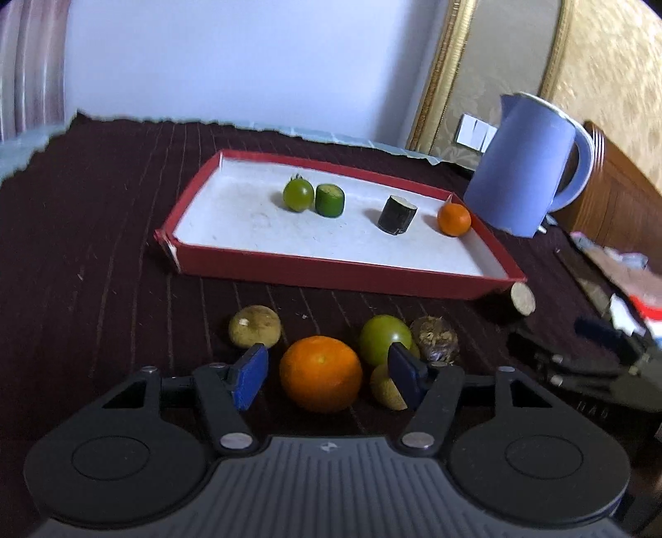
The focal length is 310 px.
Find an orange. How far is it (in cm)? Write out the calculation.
Position in the image: (320, 368)
Opposite edges: (279, 374), (362, 374)
Apparent size = 362 − 279 = 83 px
Physical size ≈ 4.2 cm
Depth = focal length × physical size ÷ apparent size = 310 × 4.2 ÷ 83 = 15.7 cm
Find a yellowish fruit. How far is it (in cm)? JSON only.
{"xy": [384, 391], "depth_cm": 15.5}
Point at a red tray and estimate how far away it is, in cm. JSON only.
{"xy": [228, 226], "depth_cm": 26.9}
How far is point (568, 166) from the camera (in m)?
0.81
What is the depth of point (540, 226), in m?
0.48
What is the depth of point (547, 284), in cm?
33.9
